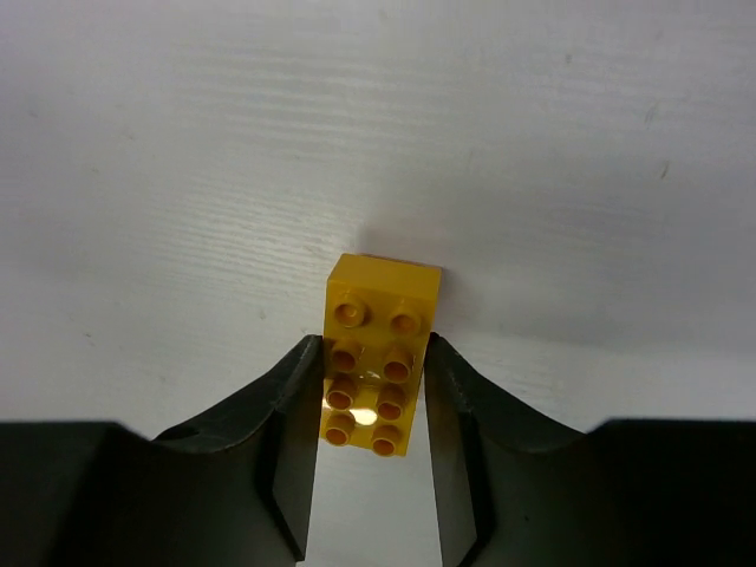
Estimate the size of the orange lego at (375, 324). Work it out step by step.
Actual size ≈ 6.1 cm
Endpoints: (354, 444), (387, 260)
Size in the image = √((387 - 354)² + (444 - 260)²) = 187 px
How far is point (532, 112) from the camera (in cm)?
13.1
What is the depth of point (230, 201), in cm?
15.7
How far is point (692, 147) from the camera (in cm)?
12.8
